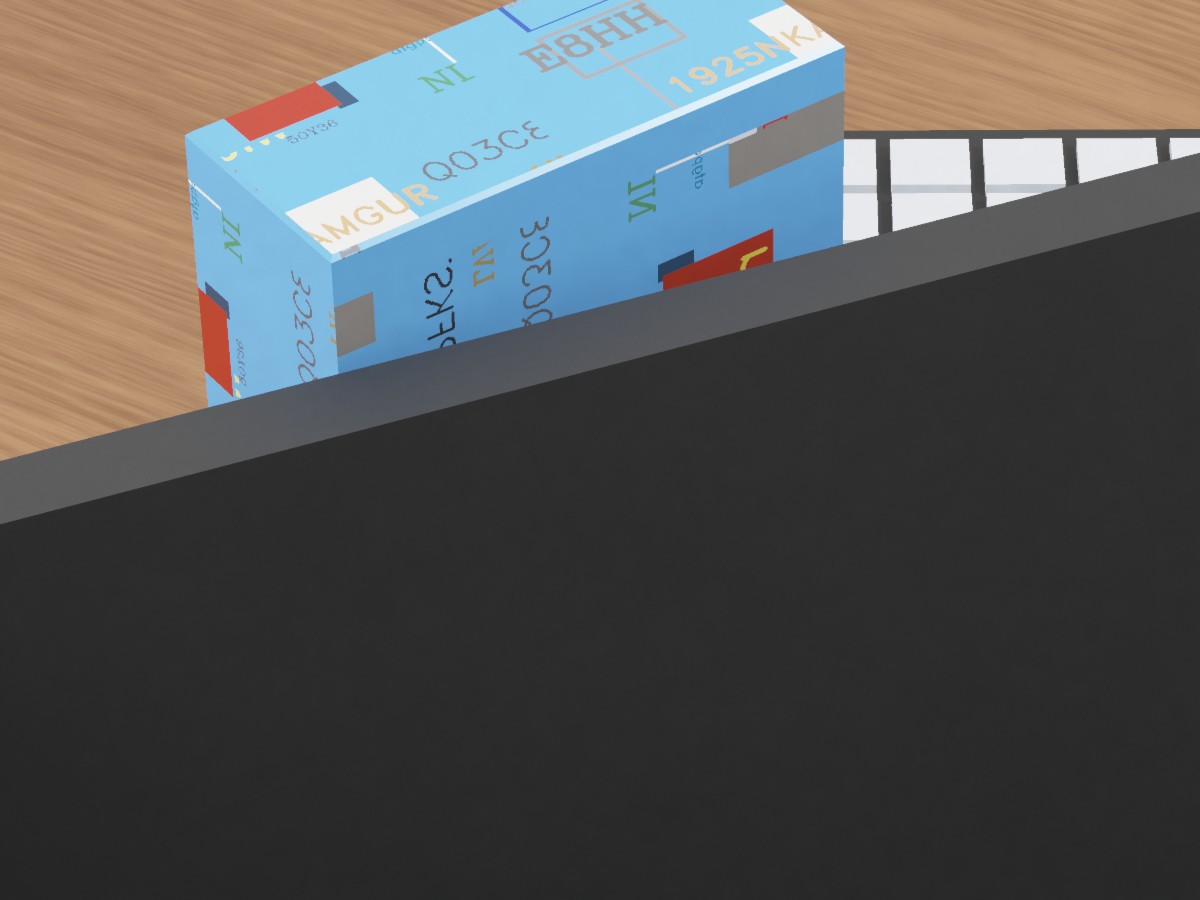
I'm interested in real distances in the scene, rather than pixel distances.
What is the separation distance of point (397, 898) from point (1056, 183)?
0.305 m

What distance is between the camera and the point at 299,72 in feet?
3.625

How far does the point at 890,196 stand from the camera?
3.413 ft

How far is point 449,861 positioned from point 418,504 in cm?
7.1

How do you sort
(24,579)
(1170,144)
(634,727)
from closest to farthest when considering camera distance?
(24,579) → (634,727) → (1170,144)

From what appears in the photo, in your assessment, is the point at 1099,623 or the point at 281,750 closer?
the point at 281,750

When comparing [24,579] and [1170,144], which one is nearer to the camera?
[24,579]

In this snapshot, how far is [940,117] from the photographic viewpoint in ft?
3.564

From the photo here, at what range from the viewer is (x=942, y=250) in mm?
760

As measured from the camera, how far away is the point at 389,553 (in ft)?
2.444

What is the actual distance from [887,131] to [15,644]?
371 mm

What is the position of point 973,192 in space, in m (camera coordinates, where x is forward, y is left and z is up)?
(1.041, -0.076, 0.052)

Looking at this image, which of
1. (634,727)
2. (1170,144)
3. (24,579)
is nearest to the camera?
(24,579)

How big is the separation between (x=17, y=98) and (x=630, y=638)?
366 millimetres

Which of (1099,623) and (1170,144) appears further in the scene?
(1170,144)

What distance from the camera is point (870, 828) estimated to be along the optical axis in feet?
2.680

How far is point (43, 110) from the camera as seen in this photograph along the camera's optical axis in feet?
3.595

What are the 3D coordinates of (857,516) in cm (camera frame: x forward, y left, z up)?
(77.6, -3.9, -1.0)

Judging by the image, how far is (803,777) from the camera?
804 mm

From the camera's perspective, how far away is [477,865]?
2.587ft

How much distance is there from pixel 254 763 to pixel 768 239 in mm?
113

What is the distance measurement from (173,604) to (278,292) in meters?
0.051

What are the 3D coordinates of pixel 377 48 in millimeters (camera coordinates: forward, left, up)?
(1111, 48, 87)
